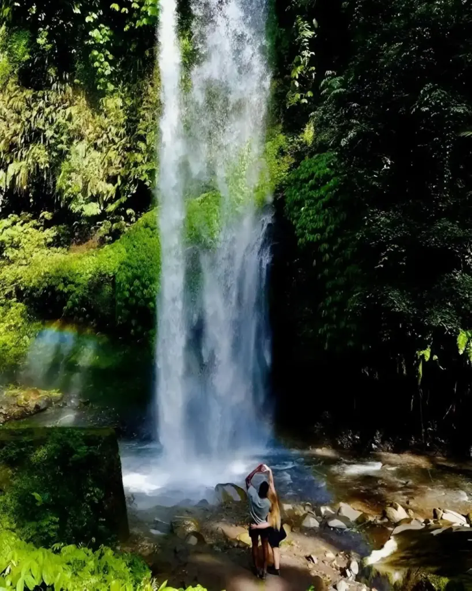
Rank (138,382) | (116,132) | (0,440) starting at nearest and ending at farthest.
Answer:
(0,440) → (138,382) → (116,132)

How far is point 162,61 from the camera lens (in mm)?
13219

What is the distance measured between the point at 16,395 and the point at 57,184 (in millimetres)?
6070

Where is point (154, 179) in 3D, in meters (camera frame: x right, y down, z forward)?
(-2.25, -3.17, 12.49)

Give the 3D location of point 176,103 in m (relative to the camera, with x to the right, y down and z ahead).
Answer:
(-1.70, -5.48, 13.02)

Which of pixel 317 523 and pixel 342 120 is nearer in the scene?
pixel 317 523

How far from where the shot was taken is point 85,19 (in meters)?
13.0

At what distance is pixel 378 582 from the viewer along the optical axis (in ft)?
13.4

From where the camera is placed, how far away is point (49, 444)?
4.33m

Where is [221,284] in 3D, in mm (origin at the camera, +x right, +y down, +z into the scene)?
(-329, -234, 10008)

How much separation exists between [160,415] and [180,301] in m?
2.56

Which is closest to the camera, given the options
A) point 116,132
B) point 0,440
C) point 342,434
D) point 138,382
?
point 0,440

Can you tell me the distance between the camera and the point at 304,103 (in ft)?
36.9

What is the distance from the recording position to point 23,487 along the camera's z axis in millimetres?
3945

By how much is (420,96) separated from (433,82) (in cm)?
49

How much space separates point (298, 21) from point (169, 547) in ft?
37.1

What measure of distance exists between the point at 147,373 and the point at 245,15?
10083 mm

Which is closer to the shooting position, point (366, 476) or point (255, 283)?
point (366, 476)

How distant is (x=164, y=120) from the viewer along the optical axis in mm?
12938

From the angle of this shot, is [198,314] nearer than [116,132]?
Yes

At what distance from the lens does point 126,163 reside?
42.6 feet

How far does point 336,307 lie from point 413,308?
1.67m

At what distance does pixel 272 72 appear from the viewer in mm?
12133
